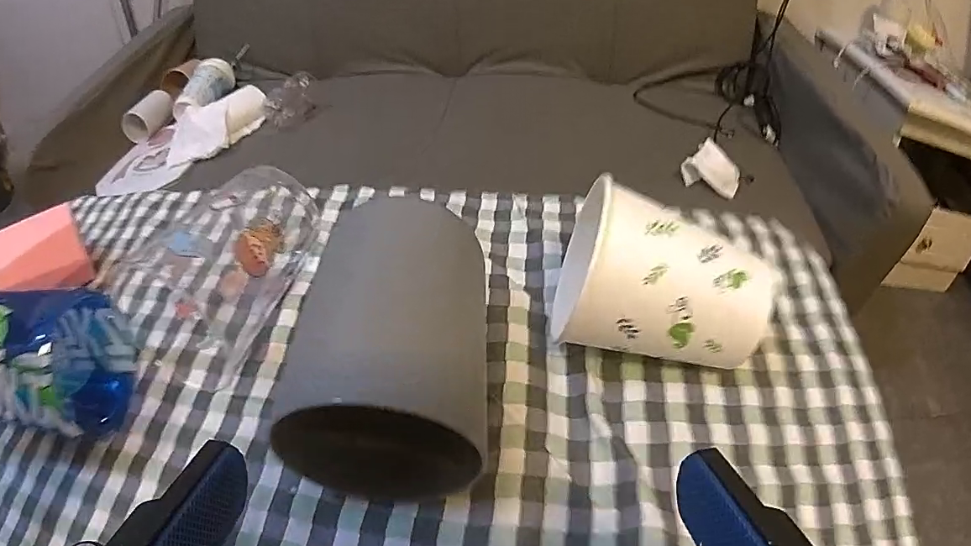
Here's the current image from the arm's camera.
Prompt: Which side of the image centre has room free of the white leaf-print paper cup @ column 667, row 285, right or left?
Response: left

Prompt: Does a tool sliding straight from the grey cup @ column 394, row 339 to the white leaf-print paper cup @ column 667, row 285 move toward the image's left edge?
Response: no

